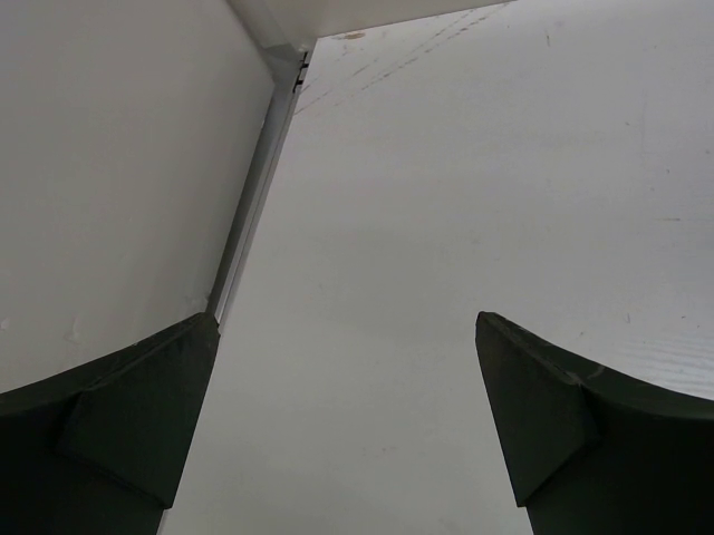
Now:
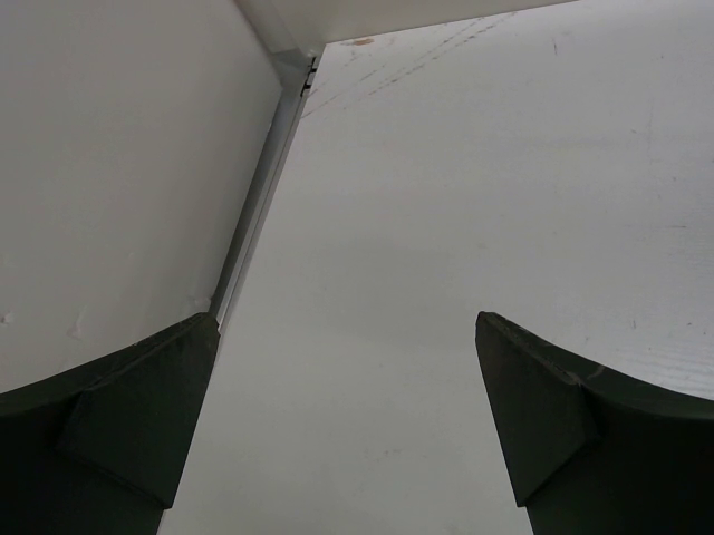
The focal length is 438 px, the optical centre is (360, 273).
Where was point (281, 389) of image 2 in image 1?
[280, 388]
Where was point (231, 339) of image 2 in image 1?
[229, 336]
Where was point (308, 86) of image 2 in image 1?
[300, 82]
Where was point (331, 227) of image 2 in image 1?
[326, 225]
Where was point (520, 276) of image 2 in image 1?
[515, 272]
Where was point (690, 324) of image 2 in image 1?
[683, 317]
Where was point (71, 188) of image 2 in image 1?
[64, 192]
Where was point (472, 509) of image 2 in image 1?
[470, 504]
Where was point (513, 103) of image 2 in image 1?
[507, 96]
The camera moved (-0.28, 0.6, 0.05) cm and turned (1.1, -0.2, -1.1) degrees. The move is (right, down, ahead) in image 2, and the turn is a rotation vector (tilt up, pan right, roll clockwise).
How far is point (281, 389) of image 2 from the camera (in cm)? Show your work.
Match in image 1: (280, 388)
Lens distortion: small
Corrected for the turn = (280, 388) rotated by (-1.1, 0.2, 1.1) degrees = (279, 395)
Disparity in y = 395 - 389 = 6 px, too small to triangulate
Depth by eye ≈ 40.6 cm
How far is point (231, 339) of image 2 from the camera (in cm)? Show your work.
Match in image 1: (229, 336)
Lens distortion: small
Corrected for the turn = (229, 336) rotated by (-1.1, 0.2, 1.1) degrees = (229, 342)
Disparity in y = 342 - 339 = 3 px, too small to triangulate
Depth by eye ≈ 45.1 cm
